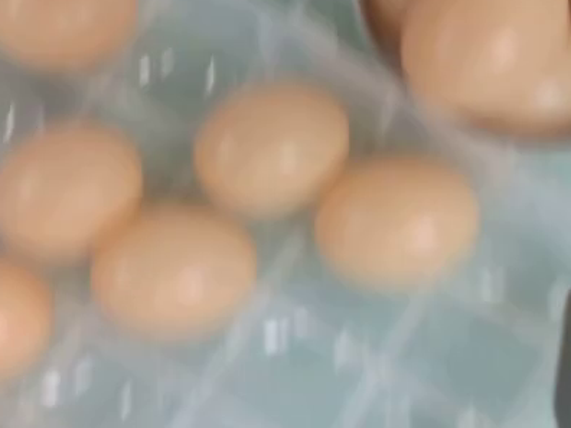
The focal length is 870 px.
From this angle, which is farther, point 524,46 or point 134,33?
point 134,33

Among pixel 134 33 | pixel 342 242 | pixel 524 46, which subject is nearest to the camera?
pixel 524 46

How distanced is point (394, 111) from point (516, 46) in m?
0.07

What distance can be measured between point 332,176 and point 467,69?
64 mm

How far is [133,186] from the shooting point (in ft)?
0.93

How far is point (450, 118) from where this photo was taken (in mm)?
257

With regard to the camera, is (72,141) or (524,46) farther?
(72,141)

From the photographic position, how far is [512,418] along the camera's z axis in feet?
0.98

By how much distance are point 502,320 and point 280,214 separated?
0.281 ft

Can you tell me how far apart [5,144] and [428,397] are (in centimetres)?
17.4

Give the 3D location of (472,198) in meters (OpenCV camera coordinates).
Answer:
(0.061, -0.005, 0.283)

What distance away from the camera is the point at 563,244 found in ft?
1.00

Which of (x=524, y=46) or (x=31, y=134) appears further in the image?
(x=31, y=134)

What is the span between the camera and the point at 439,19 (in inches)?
9.51

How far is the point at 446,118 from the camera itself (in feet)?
0.85

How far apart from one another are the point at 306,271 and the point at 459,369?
0.203ft

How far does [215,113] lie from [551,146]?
10.7 centimetres

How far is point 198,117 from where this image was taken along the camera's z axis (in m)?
0.31

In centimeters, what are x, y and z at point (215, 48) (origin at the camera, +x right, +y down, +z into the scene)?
(-2.5, -6.0, 31.1)

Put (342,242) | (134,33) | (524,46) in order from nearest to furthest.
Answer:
(524,46), (342,242), (134,33)

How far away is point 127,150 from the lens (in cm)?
28.8

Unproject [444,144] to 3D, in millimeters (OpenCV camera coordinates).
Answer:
(56, -24, 306)

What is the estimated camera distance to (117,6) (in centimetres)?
29.1
